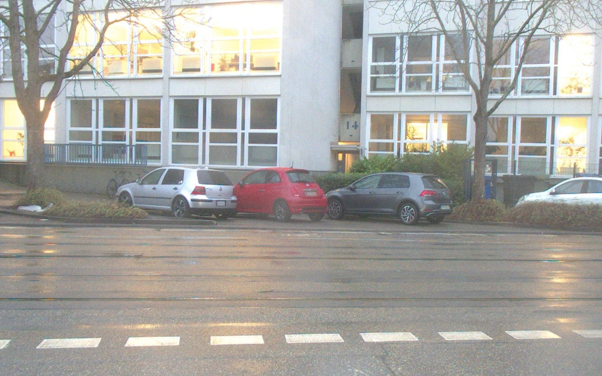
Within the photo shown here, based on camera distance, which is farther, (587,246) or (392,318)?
(587,246)

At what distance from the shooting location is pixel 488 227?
54.4 feet

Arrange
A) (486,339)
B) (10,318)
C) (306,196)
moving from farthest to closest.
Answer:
(306,196), (10,318), (486,339)

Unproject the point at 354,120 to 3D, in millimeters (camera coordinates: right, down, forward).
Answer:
(2794, -3386, 32096)

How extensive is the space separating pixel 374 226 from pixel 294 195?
2411 mm

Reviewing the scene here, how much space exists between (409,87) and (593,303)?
2508cm

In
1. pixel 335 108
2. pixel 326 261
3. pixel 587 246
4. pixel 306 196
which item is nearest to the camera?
pixel 326 261

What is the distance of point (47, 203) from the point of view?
17.3 metres

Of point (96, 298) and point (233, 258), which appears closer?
point (96, 298)

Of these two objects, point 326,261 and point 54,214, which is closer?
point 326,261

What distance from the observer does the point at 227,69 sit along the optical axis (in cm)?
2683

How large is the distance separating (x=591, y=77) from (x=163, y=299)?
1095 inches

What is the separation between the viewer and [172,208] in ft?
55.5

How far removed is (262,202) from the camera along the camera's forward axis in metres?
17.7

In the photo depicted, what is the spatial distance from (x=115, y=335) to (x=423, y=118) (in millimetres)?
31470

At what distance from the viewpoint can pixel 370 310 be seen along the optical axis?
652 cm

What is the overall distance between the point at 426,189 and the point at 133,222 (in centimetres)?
802

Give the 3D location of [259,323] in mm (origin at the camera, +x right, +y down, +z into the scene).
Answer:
(-410, 1271, 6004)

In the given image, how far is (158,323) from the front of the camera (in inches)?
233

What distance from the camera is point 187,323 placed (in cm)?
591

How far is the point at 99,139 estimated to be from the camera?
2792 cm

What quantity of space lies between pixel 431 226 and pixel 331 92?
15601 mm

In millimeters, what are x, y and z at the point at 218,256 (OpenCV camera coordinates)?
(-1391, 1088, 10199)
